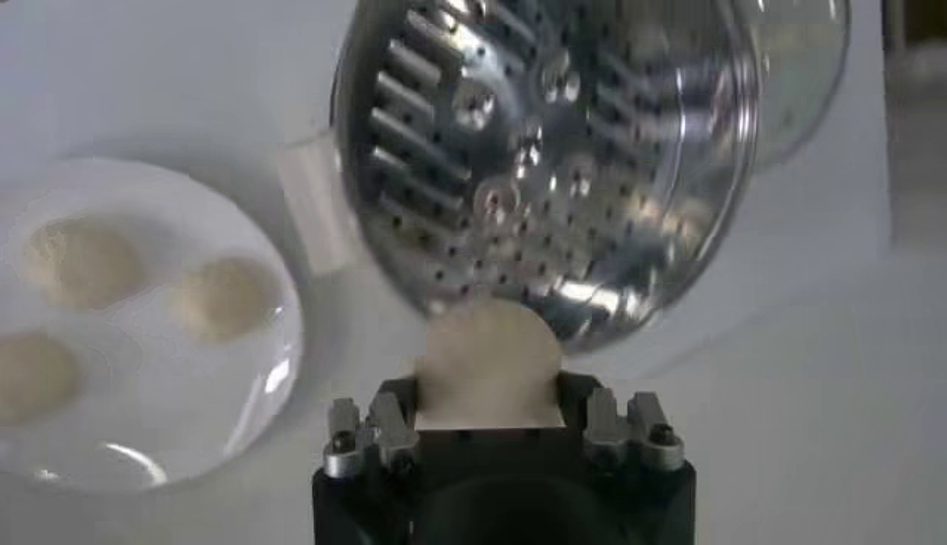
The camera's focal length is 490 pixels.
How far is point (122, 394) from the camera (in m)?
0.473
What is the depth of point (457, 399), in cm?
22.2
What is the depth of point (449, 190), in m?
0.374
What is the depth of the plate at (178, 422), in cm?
47.6
